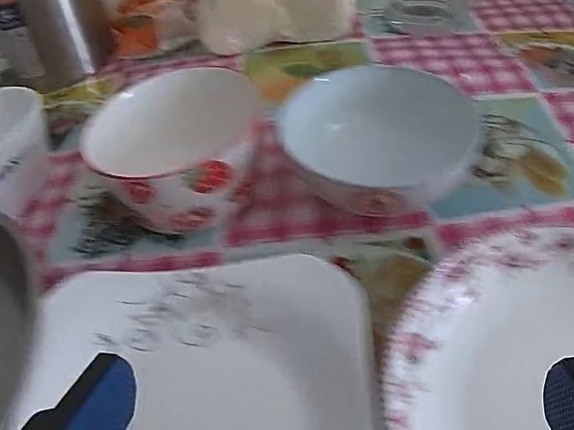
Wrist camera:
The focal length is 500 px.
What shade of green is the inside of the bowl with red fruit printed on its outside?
It isn't green; it's white inside.
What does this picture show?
It shows a close view of bowls and decorated plates laid out on a patchwork-patterned tablecloth.
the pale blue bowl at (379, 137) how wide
~11.2 centimeters
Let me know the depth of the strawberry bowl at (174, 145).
~33.2 centimeters
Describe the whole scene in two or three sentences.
Several bowls and plates, some with floral or fruit decorations, sit on a colourful patterned tablecloth with checked sections. Other items, including a shiny metallic cylinder and something orange, are partly visible in the background. Dark and blue gripper tips show at the lower edges of the view.
